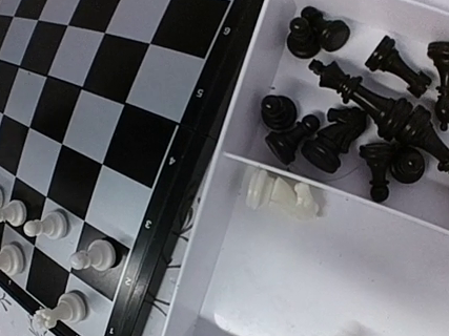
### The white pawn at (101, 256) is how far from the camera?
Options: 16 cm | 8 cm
16 cm

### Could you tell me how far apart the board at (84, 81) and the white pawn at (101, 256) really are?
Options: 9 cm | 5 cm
9 cm

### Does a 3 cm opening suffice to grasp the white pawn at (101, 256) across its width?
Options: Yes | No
Yes

